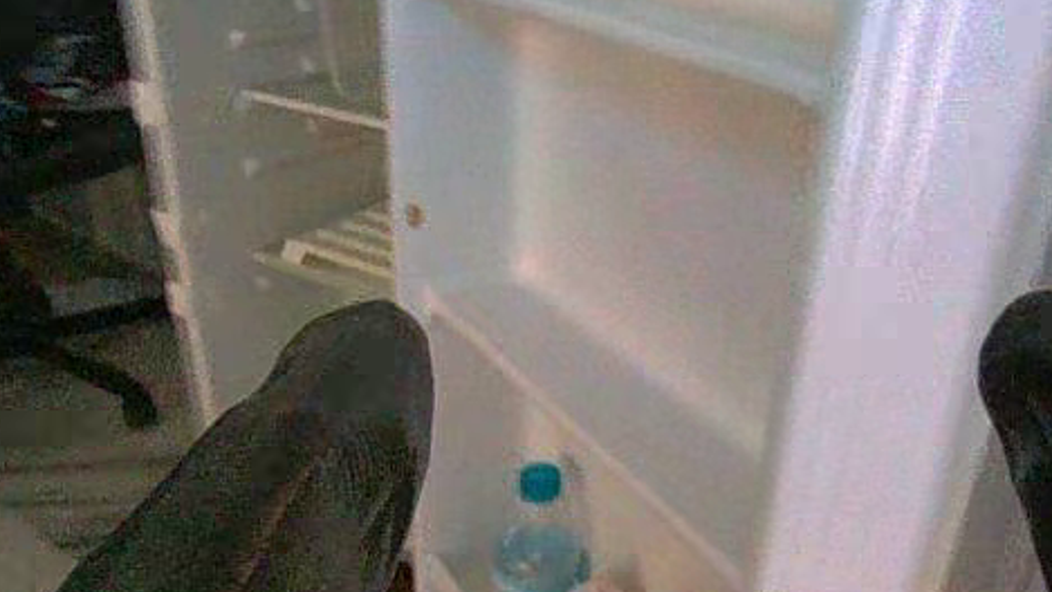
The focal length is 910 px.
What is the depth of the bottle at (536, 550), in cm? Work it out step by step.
Real size ≈ 6.1 cm
Opposite edges: (501, 539), (586, 566)
Apparent size = √((586 − 501)² + (566 − 539)²) = 89 px
Distance from the camera = focal length × real size / apparent size = 910 × 6.1 / 89 = 62.4 cm
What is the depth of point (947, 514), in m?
0.29
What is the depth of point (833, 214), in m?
0.24
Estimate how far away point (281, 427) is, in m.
0.07
